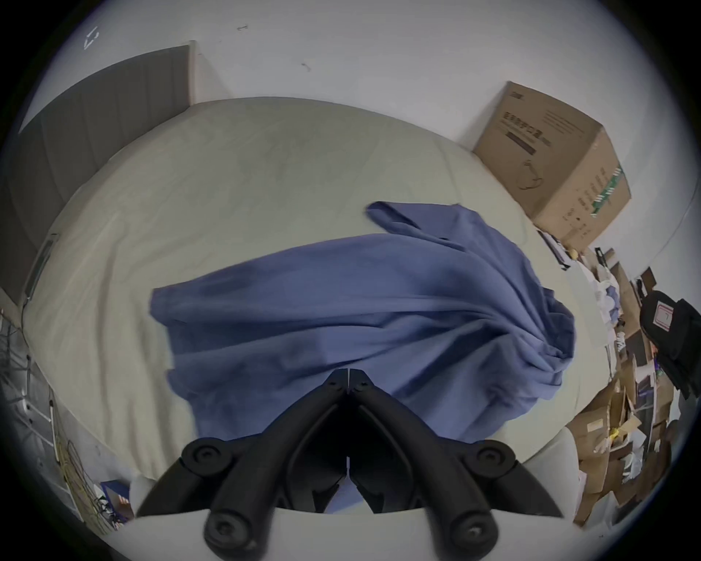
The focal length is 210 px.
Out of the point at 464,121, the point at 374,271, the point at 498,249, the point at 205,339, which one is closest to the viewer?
the point at 205,339

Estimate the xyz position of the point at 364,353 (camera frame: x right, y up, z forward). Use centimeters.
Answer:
(1.2, -6.1, 16.9)

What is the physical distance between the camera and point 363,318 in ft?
0.612

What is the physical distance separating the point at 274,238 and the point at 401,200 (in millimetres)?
217

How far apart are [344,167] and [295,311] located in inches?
11.56

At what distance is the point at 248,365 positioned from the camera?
13.9 centimetres

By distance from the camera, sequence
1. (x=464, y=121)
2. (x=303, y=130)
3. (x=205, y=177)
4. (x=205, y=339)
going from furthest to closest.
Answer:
(x=464, y=121) → (x=303, y=130) → (x=205, y=177) → (x=205, y=339)

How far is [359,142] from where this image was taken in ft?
1.433

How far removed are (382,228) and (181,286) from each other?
0.806 feet

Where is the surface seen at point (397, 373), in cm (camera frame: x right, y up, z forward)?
(3.8, -7.6, 15.8)

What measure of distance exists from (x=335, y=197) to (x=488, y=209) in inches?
15.66

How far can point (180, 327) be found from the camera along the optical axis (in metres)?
0.139

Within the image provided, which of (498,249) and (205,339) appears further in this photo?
(498,249)

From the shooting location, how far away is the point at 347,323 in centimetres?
18.2

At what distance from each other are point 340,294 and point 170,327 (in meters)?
0.163

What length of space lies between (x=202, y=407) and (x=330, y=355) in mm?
116

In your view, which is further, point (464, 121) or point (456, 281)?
point (464, 121)

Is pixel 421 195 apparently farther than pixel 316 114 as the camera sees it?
No

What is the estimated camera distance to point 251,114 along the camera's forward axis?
1.497ft

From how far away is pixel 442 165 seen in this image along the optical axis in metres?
0.502

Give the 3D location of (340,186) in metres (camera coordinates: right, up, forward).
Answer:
(-0.017, 0.149, 0.302)

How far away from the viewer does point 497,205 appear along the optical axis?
470mm

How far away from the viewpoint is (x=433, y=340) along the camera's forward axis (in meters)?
0.185
